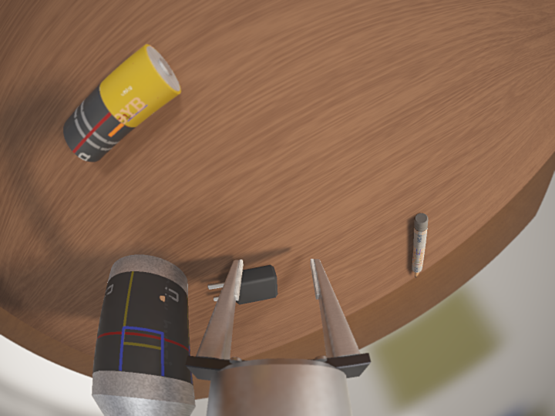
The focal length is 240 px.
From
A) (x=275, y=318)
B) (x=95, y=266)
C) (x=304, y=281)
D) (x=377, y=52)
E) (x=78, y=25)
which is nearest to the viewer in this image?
(x=78, y=25)

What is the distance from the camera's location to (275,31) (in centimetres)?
8.7

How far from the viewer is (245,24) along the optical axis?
0.269ft

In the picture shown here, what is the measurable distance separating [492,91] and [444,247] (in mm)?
206

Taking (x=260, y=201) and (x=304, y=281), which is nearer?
(x=260, y=201)

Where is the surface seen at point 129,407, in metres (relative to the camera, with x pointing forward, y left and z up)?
(0.071, 0.072, -0.098)

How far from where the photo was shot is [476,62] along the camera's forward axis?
0.110 metres

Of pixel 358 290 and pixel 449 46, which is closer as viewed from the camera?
pixel 449 46

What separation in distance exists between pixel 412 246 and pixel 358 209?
115mm

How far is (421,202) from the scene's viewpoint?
7.34 inches

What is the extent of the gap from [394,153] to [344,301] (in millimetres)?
192

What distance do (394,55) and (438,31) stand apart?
0.043 m

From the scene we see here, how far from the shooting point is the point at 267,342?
293mm

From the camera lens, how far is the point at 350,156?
13.9cm

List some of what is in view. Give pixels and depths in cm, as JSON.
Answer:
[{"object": "battery", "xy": [120, 104], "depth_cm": 6.8}, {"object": "bottle", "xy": [143, 341], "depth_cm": 10.1}, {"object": "charger", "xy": [254, 285], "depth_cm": 17.2}, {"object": "marker", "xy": [419, 242], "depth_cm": 20.5}]

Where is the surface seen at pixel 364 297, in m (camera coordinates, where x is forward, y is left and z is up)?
(0.276, -0.111, -0.114)

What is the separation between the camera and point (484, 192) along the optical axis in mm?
213

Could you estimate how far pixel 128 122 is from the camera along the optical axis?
0.076 m
